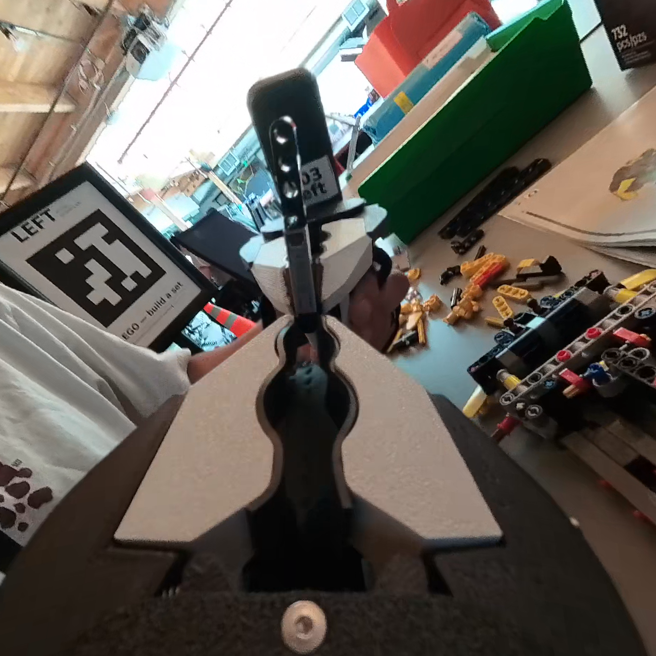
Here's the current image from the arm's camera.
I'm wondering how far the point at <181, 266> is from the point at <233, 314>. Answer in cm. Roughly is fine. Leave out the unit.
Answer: 208
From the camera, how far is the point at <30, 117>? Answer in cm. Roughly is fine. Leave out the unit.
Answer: 459
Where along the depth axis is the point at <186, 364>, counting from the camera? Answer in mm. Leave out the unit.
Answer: 457
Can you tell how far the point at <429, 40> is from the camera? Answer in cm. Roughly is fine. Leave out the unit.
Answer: 123
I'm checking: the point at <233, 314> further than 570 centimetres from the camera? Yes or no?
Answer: No.
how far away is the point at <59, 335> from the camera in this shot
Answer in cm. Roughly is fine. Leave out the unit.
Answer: 38
